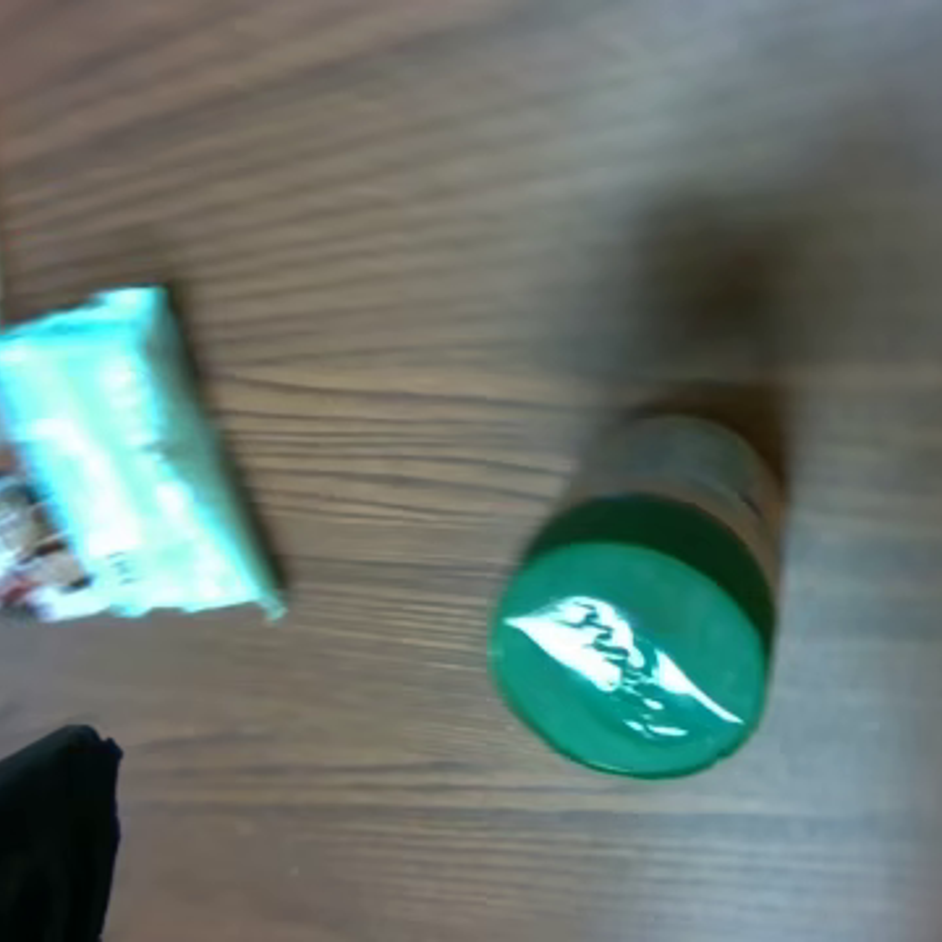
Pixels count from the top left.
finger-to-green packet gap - 24.3 centimeters
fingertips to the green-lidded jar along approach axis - 7.5 centimeters
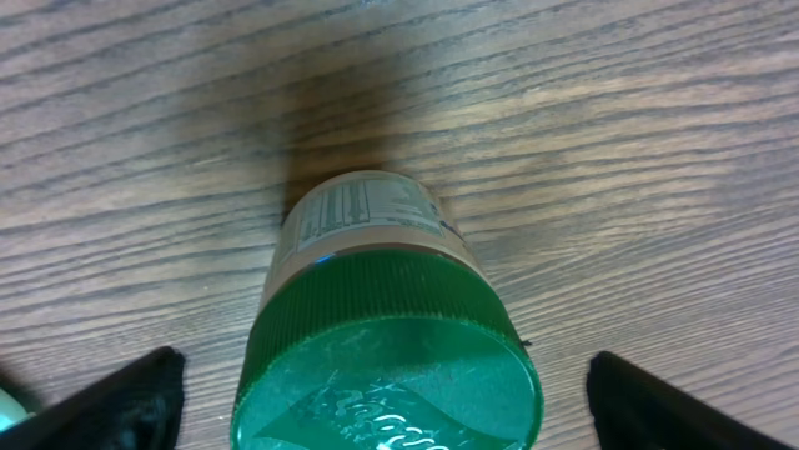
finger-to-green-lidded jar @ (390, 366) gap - 2.2 centimeters
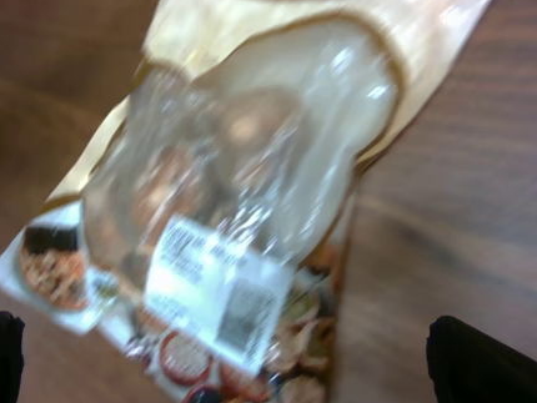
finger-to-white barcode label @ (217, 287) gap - 4.4 centimeters
